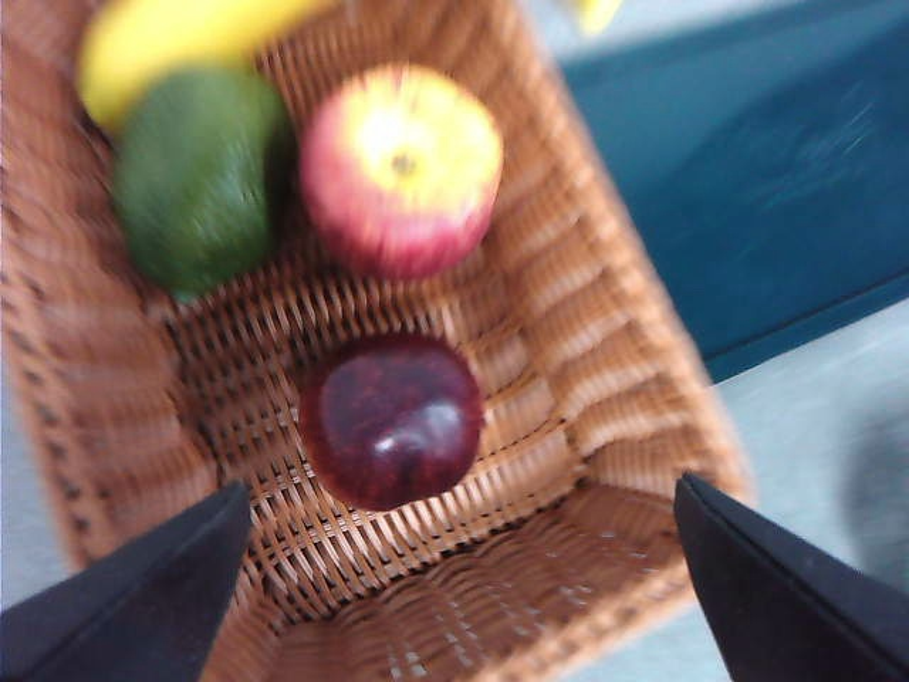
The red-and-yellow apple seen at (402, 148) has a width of 0.07 m.
